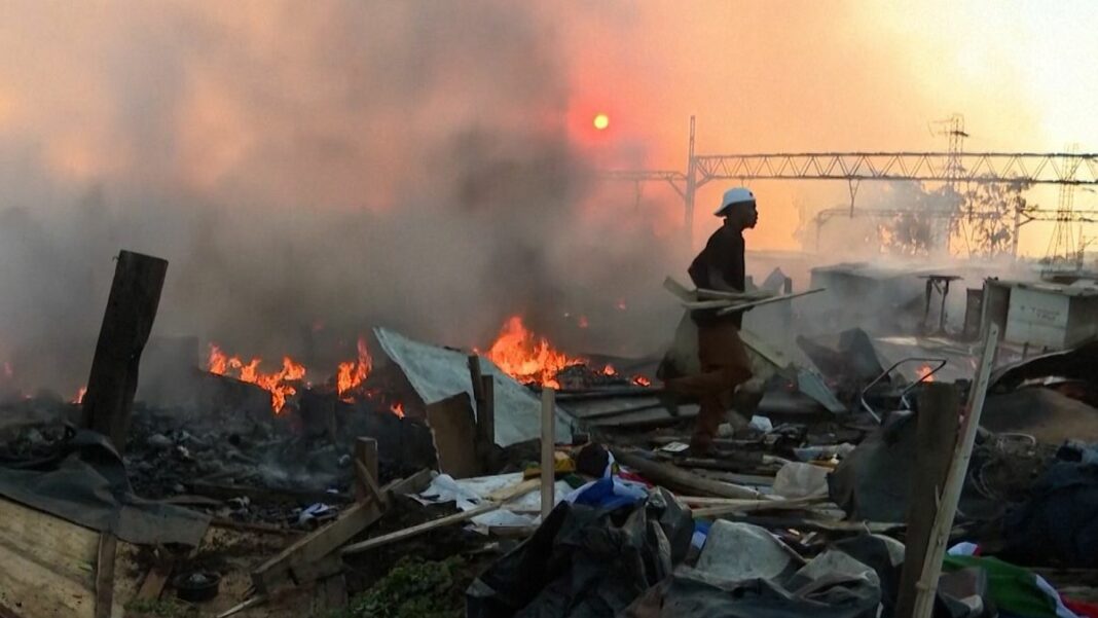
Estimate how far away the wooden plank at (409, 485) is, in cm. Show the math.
Edge pixels: (383, 493), (436, 473)
Real size ≈ 31.0 cm
Size in the image = sqrt((436 - 383)^2 + (493 - 473)^2) = 57 px
Focal length ≈ 920 px
Depth = focal length * real size / size in the image = 920 * 31.0 / 57 = 500.4 cm
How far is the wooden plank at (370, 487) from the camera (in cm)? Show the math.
Edge pixels: (355, 459), (383, 511)
Real size ≈ 31.3 cm
Size in the image = sqrt((383 - 355)^2 + (511 - 459)^2) = 59 px
Depth = focal length * real size / size in the image = 920 * 31.3 / 59 = 488.1 cm
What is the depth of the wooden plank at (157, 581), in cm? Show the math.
Edge pixels: (164, 562), (145, 600)
Real size ≈ 24.2 cm
Size in the image = sqrt((164 - 145)^2 + (600 - 562)^2) = 42 px
Depth = focal length * real size / size in the image = 920 * 24.2 / 42 = 530.1 cm
